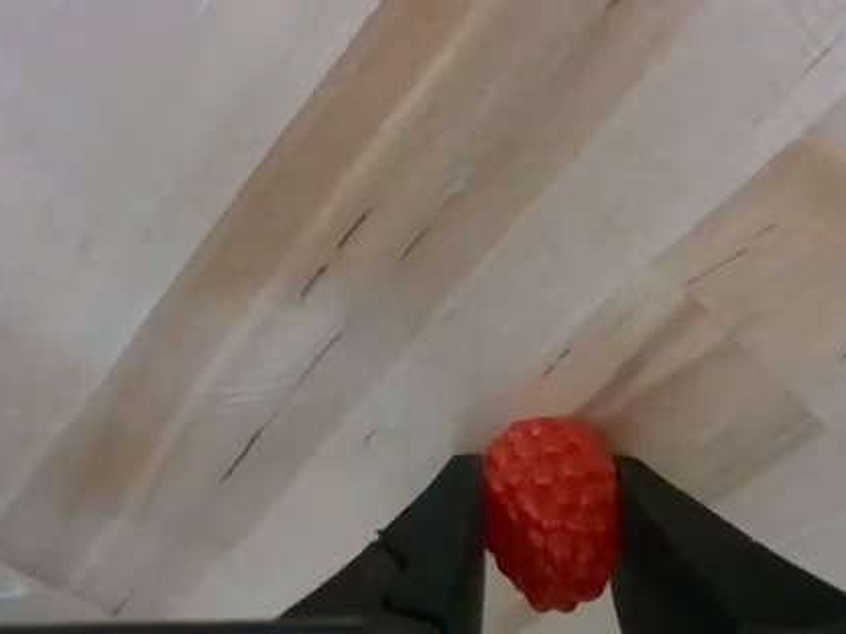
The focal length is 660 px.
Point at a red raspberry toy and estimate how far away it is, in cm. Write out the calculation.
Pixel: (550, 468)
Endpoints: (551, 419), (551, 608)
Size in pixels = 608 - 419 = 189 px
Physical size: about 2.7 cm
Distance = focal length * physical size / size in pixels = 660 * 2.7 / 189 = 9.4 cm
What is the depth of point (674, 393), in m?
0.113
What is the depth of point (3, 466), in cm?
11.9
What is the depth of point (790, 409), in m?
0.116
